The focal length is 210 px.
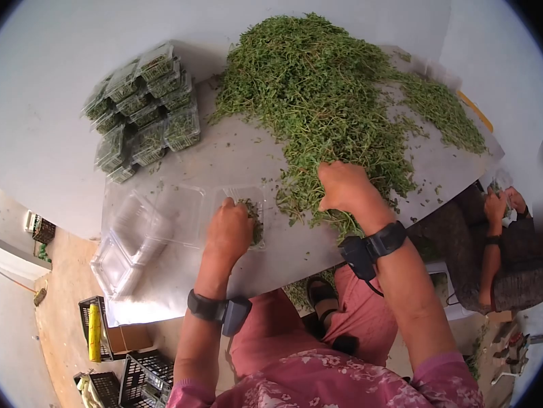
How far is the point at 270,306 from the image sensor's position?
47.6 cm

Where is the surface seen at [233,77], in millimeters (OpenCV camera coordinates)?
(-125, -427, 606)

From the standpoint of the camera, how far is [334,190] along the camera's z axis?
30.5 cm

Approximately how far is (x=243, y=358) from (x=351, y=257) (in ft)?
1.107

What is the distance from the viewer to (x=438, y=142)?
1.547ft

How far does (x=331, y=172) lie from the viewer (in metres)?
0.324

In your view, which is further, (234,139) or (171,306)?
(234,139)

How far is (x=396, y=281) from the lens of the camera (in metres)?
0.248

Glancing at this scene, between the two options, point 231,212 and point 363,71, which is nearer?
point 231,212

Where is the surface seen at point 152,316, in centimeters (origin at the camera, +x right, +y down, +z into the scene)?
(-26.1, 24.7, 35.5)

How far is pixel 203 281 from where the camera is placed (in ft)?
0.950

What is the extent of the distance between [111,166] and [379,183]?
2.275 ft

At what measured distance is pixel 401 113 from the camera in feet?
1.712

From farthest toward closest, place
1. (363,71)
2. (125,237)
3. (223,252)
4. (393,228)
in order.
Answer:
(363,71)
(125,237)
(223,252)
(393,228)

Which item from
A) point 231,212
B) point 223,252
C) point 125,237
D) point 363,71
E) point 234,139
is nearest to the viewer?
point 223,252

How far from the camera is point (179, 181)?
1.617ft

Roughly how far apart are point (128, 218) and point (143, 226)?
0.152ft

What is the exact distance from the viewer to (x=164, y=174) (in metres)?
0.514

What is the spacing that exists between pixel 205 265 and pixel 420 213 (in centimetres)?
45.3

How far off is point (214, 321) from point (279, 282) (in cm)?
13.9

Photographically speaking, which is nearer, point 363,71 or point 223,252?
point 223,252

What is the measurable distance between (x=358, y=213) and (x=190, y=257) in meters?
0.342

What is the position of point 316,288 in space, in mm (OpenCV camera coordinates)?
(152, 279, 645)
